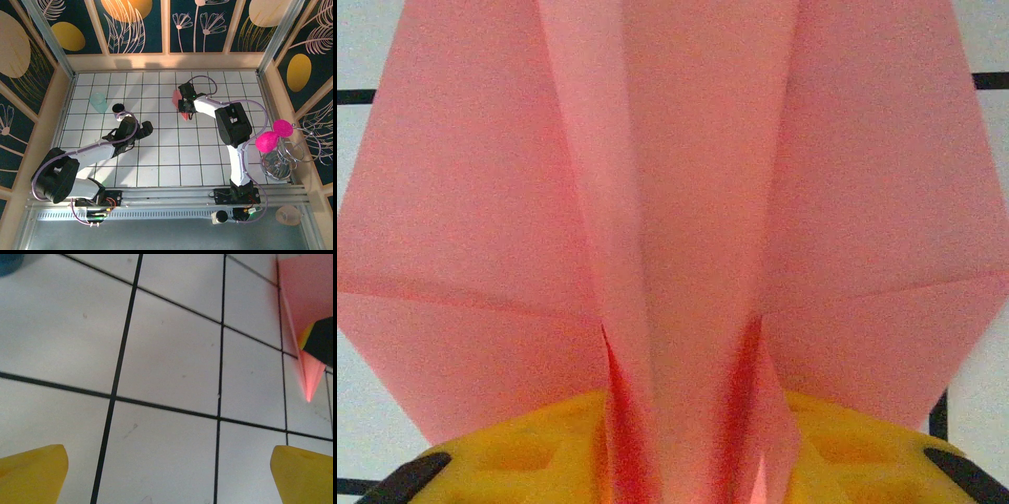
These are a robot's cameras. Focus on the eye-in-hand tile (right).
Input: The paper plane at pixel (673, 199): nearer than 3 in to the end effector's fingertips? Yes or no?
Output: yes
